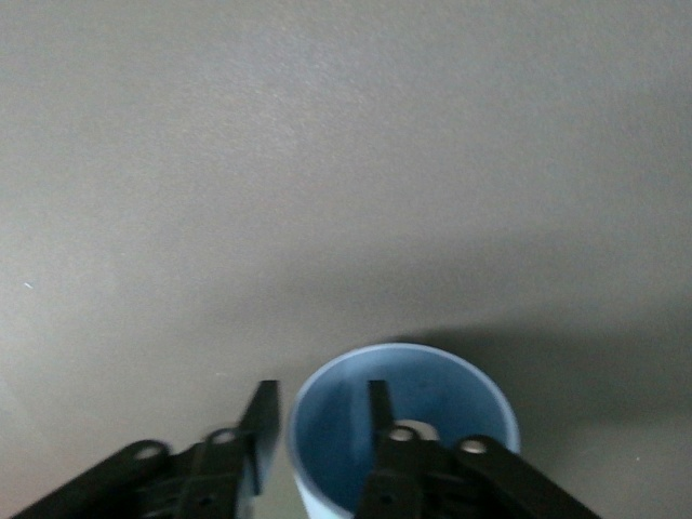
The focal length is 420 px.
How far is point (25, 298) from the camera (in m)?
0.322
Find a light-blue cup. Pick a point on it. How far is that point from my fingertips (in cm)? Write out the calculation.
Where the fingertips would meet: pixel (323, 422), depth ≈ 16.4 cm
Light-blue cup: pixel (438, 389), depth ≈ 17.1 cm
Forward = object depth − fingertip depth = 17.1 − 16.4 = 0.7 cm
Right of the fingertips ≈ 4.7 cm
Down from the fingertips ≈ -1.1 cm
Straight-line distance = √(forward² + right² + down²) = √(0.7² + 4.7² + (-1.1)²) = 4.9 cm
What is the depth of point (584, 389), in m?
0.161
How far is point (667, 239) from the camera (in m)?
0.132
